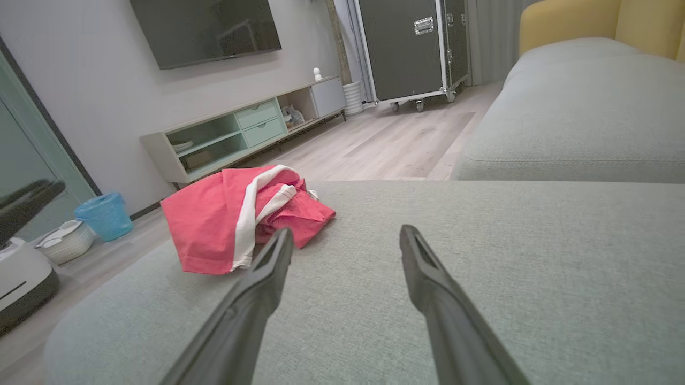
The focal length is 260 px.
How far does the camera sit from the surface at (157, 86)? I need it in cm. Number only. 185
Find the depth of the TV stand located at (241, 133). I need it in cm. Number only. 207
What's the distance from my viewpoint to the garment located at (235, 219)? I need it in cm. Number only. 32
